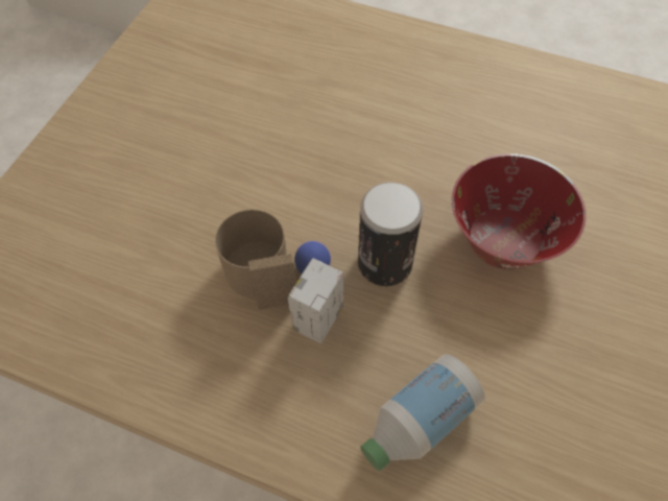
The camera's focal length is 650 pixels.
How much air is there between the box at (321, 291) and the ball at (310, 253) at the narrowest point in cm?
1.3
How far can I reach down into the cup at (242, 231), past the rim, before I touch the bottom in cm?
6.6
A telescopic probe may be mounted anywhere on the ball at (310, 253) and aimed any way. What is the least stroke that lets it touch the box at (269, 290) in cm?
1.7
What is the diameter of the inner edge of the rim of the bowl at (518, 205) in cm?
14.5
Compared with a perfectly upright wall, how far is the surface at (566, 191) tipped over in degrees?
24
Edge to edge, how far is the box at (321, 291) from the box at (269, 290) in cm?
1.1
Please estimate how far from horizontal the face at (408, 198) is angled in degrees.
1
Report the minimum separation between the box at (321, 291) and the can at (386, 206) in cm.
4.4
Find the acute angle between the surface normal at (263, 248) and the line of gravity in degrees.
0
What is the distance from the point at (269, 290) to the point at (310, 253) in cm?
6.5
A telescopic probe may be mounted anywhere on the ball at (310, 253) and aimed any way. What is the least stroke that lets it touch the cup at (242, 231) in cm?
0.9
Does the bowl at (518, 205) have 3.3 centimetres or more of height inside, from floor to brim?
yes
